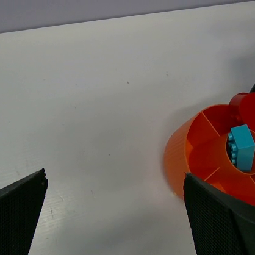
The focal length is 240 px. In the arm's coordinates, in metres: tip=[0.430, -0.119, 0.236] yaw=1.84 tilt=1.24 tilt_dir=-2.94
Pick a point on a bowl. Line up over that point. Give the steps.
Bowl: at (176, 153)
Going straight down, the gripper lands at: (92, 210)
Gap right in the image ≈ 0.106 m
Gap up in the image ≈ 0.071 m
Image right, in the arm's axes = (cos(yaw), sin(yaw)) = (cos(1.84), sin(1.84)) = (-0.266, 0.964)
Image up, in the arm's axes = (-sin(yaw), cos(yaw)) = (-0.964, -0.266)
Move = gap right × image right + gap up × image up = 0.106 × (-0.266, 0.964) + 0.071 × (-0.964, -0.266) = (-0.097, 0.083) m
Target = tip + move = (0.430, -0.119) + (-0.097, 0.083) = (0.333, -0.036) m
Distance to move = √((-0.097)² + 0.083²) = 0.128 m
Lined up to begin with (within 0.02 m)? 0.128 ≥ 0.02, so no
